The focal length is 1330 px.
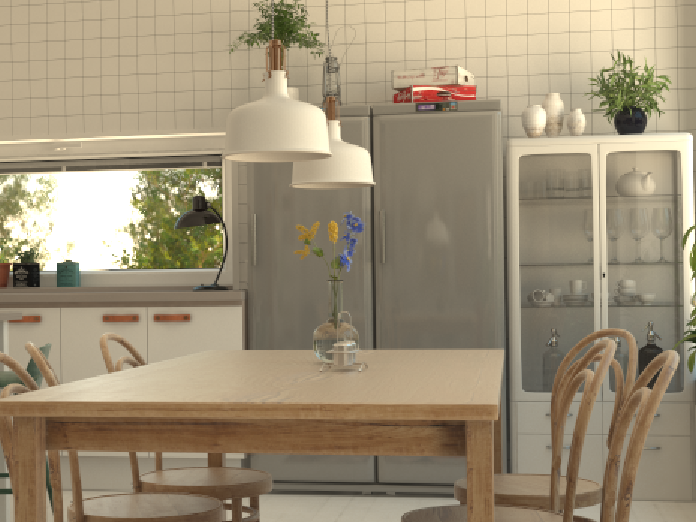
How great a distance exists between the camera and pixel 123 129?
6664 millimetres

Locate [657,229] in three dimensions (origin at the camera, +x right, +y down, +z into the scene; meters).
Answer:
(1.33, -0.13, 5.90)

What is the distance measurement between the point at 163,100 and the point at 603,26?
7.06ft

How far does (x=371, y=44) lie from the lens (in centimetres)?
652

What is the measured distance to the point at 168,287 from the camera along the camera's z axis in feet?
21.7

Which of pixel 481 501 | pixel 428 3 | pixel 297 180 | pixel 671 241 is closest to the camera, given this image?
pixel 481 501

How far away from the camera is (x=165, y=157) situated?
6816 millimetres

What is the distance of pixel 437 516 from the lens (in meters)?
3.10

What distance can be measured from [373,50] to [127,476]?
7.77ft

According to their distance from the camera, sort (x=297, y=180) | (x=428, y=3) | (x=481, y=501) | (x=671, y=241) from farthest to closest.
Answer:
1. (x=428, y=3)
2. (x=671, y=241)
3. (x=297, y=180)
4. (x=481, y=501)

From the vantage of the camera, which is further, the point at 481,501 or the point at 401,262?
the point at 401,262

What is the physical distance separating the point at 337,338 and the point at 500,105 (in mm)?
3045

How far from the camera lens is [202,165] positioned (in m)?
6.79

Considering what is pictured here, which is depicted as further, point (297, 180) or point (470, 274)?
point (470, 274)

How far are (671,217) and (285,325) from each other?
68.6 inches

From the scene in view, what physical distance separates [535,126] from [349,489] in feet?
5.96

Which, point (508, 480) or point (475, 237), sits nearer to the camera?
point (508, 480)

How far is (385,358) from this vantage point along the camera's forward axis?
358cm

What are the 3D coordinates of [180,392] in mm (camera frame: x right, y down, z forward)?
(-316, 249, 2489)

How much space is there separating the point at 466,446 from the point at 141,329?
3.89 meters

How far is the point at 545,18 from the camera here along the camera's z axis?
6.42 meters

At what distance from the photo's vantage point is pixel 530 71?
6.42 metres

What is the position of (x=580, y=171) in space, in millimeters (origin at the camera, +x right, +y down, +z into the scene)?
(1007, -392, 5942)
